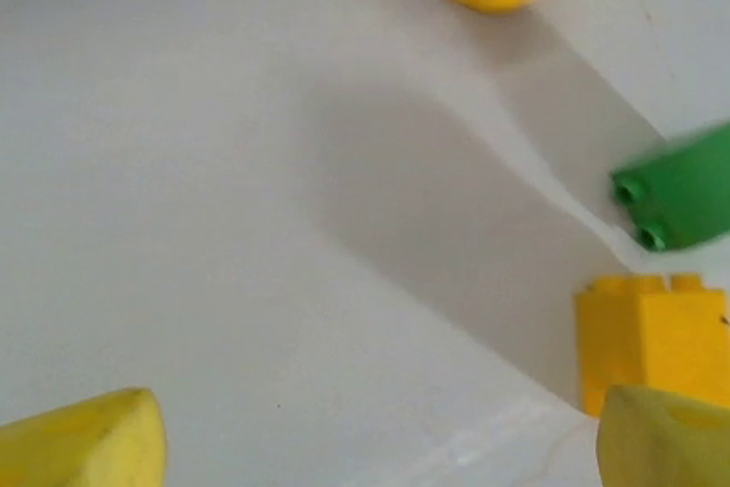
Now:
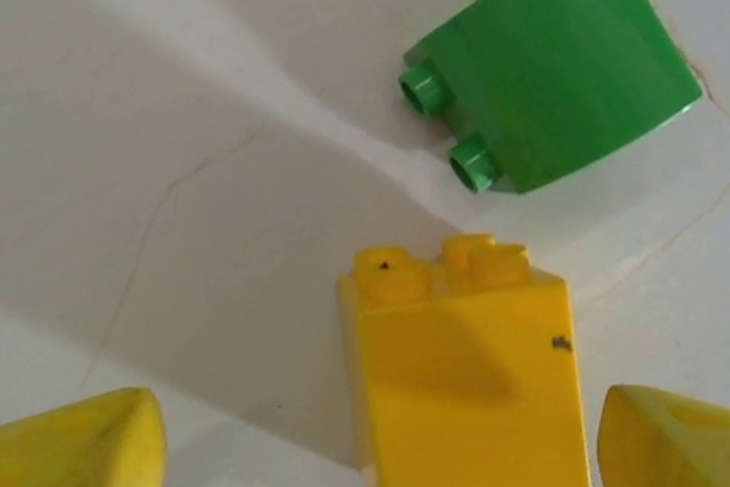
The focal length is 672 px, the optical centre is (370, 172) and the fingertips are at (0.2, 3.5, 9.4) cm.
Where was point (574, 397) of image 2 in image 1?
out of view
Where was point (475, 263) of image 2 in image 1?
[676, 279]
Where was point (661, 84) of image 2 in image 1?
out of view
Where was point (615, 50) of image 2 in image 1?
out of view
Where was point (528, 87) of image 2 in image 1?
[696, 193]
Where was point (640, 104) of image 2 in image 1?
out of view
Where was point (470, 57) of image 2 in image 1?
[666, 175]
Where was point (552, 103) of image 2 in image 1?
[707, 202]
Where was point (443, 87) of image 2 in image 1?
[645, 189]
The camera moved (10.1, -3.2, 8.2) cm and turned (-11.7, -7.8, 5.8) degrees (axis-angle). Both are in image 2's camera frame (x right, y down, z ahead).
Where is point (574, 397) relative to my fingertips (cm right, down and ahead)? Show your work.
Match in image 1: out of view, so can't triangulate
Depth: about 9.7 cm
Right of the camera = (x - centre x) * depth / focal length = (574 - 370) * 9.7 / 672 = 2.9 cm
Down from the camera = (y - centre y) * depth / focal length = (397 - 172) * 9.7 / 672 = 3.2 cm
From the fingertips = (right, down, depth) - fingertips = (2.9, 3.2, 9.7) - (0.2, 3.5, 9.4) = (2.7, -0.3, 0.3) cm
Would closing now pinch that exact spot? maybe
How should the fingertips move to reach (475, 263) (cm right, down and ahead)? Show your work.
Match in image 1: (676, 279)
Lens distortion: small
Without the rotation = (676, 279) rotated by (11.7, 7.8, -5.8) degrees = (795, 105)
Shift in x = 795 - 475 = 320 px
Pixels from centre = 795 - 370 = 425 px
Depth = (focal length * move right - pixels from centre * move ahead) / shift = (672 * 10.1 - 425 * 8.2) / 320 = (6787.2 - 3485) / 320 = 3302.2 / 320 = 10.3 cm
Right of the camera = (x - centre x) * depth / focal length = (475 - 370) * 10.3 / 672 = 1.6 cm
Down from the camera = (y - centre y) * depth / focal length = (263 - 172) * 10.3 / 672 = 1.4 cm
From the fingertips = (right, down, depth) - fingertips = (1.6, 1.4, 10.3) - (0.2, 3.5, 9.4) = (1.4, -2.1, 0.9) cm
Would closing now pinch that exact spot? no
